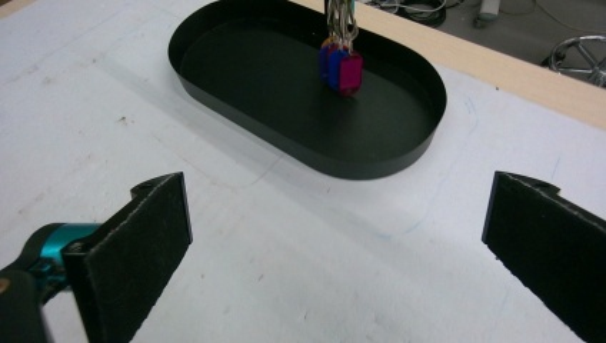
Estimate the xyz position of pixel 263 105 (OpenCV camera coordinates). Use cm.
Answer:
(-3.9, -6.7, 31.5)

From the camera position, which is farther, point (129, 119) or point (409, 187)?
point (129, 119)

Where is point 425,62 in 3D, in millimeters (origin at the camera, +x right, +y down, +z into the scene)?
(117, -104, 294)

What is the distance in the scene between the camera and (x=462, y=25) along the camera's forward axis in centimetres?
135.7

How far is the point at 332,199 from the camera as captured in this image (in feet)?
0.85

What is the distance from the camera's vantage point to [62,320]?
8.77 inches

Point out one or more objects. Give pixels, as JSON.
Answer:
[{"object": "black oval tray", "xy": [215, 86]}]

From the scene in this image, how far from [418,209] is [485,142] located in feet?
0.32

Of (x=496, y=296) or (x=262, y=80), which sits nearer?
(x=496, y=296)

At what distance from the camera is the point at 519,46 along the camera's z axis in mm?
1264

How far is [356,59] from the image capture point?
0.28 m

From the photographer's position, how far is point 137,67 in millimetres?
357

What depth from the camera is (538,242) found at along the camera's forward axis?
7.4cm

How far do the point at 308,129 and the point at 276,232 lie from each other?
0.342 feet

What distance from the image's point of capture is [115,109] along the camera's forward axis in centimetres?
32.6

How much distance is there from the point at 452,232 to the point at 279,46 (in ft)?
0.88

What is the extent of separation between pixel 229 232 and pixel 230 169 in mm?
59

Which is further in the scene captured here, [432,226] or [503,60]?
[503,60]
